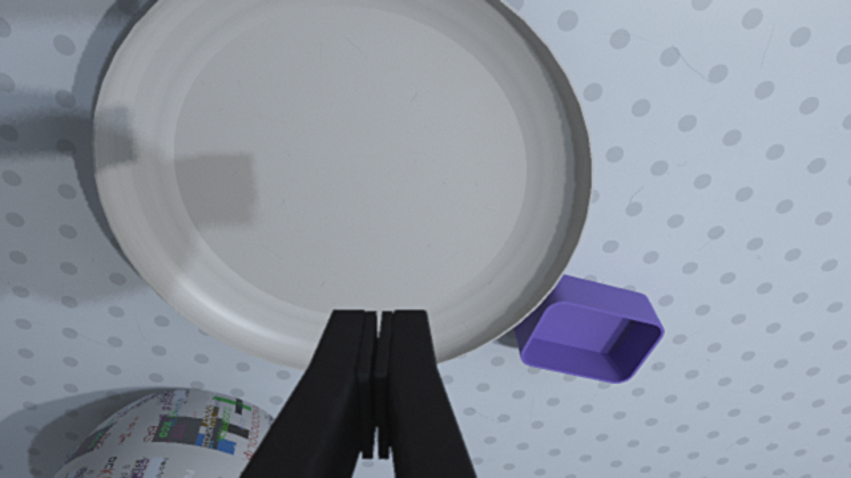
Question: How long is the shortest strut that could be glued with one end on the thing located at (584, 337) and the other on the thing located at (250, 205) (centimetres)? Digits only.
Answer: 0.6

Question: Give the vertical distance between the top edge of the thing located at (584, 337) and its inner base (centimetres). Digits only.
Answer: 2.3

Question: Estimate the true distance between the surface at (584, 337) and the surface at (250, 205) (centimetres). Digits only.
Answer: 21.0

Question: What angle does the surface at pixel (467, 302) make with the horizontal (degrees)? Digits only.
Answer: 20

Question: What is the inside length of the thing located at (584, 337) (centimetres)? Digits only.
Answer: 6.8

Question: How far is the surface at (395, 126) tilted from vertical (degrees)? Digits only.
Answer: 90

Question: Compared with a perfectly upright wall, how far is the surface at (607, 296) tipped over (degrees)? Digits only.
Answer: 0

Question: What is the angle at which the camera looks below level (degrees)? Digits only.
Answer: 55

